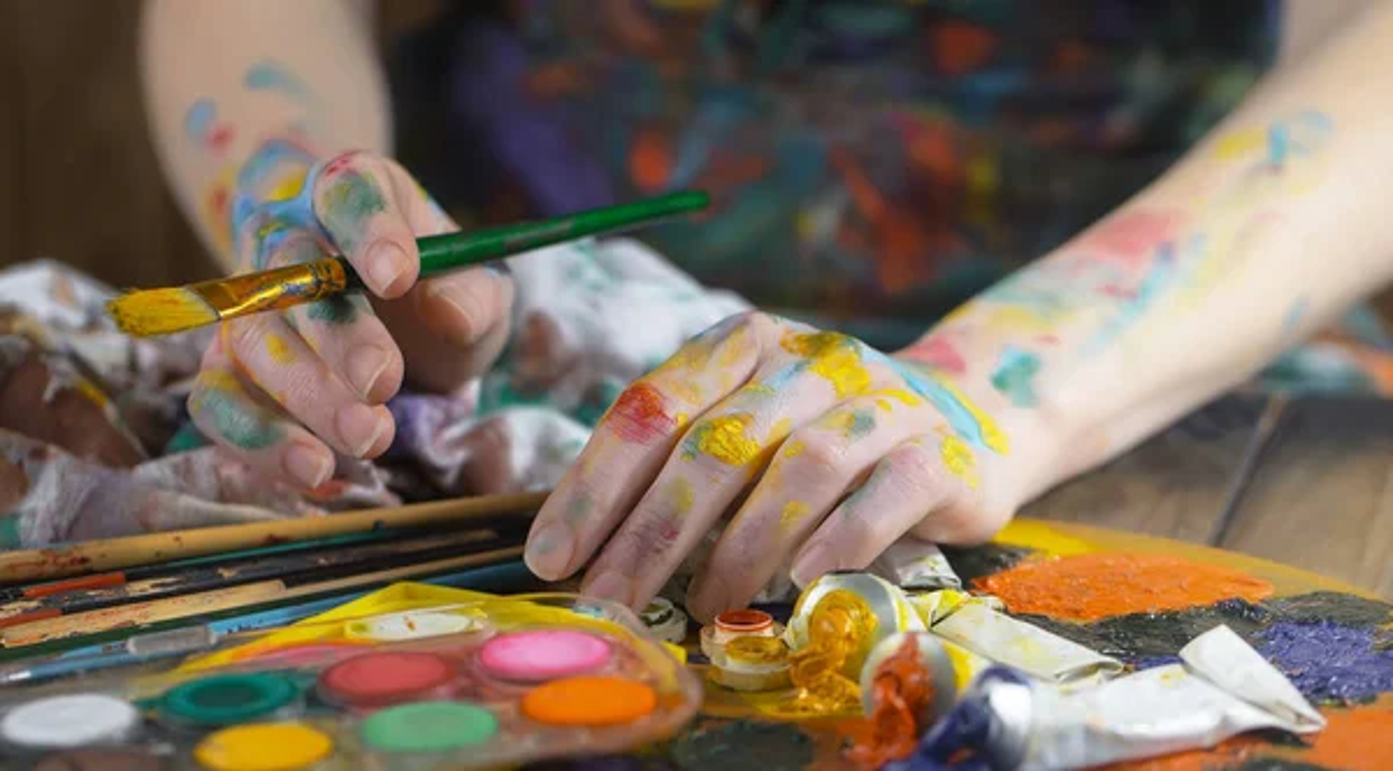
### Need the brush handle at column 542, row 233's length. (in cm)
11.3 centimetres

